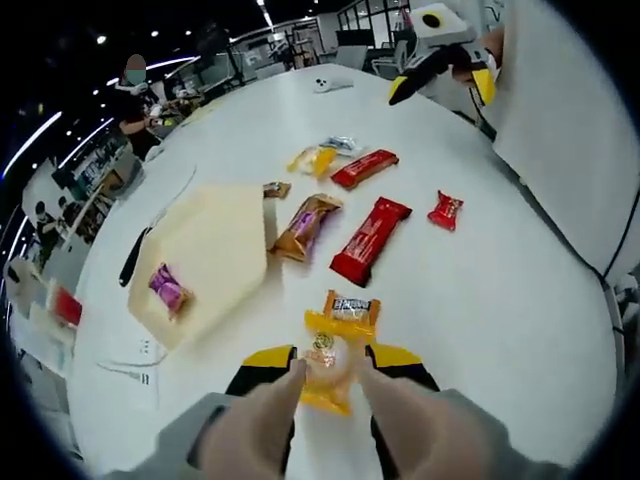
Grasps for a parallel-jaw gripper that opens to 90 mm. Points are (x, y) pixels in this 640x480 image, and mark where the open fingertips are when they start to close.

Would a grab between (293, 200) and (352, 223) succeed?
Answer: Yes

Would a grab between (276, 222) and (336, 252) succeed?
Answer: No

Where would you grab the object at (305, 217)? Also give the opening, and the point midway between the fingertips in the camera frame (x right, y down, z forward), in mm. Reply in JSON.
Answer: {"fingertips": [[288, 219], [330, 236]], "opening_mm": 54, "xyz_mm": [-19, -20, 210]}

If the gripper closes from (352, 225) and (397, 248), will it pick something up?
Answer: Yes

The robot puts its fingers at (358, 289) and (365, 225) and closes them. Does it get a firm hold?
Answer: No

